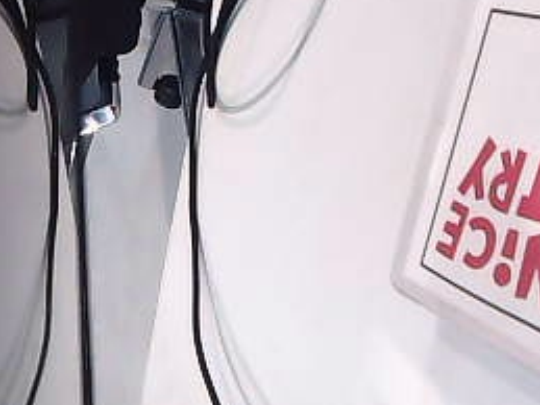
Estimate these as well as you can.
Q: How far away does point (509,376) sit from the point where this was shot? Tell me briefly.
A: Point (509,376) sits 0.281 meters from the camera.
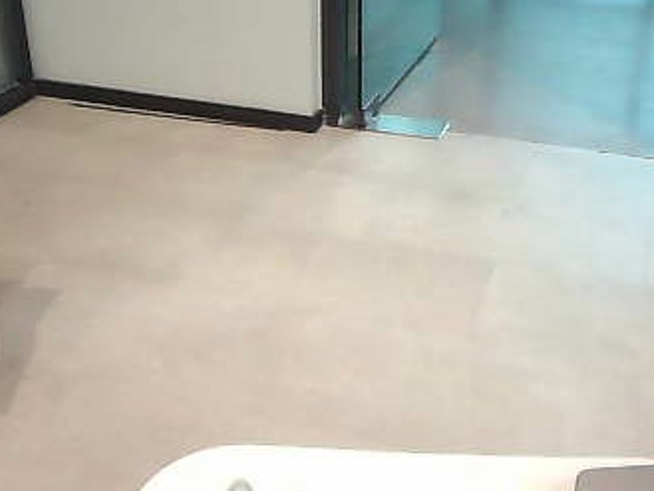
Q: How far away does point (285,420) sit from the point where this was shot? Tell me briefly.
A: Point (285,420) sits 1.517 meters from the camera.
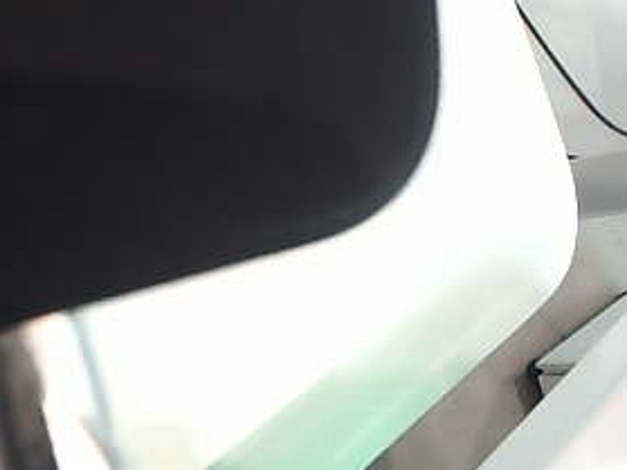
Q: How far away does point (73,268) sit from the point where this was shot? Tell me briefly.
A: Point (73,268) sits 0.071 meters from the camera.
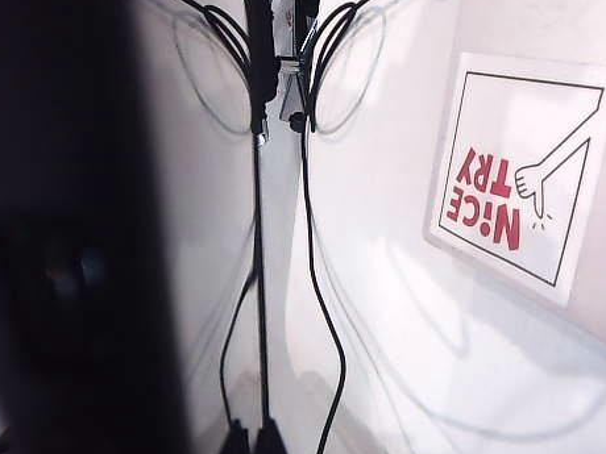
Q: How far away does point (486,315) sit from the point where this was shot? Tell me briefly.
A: Point (486,315) sits 0.289 meters from the camera.
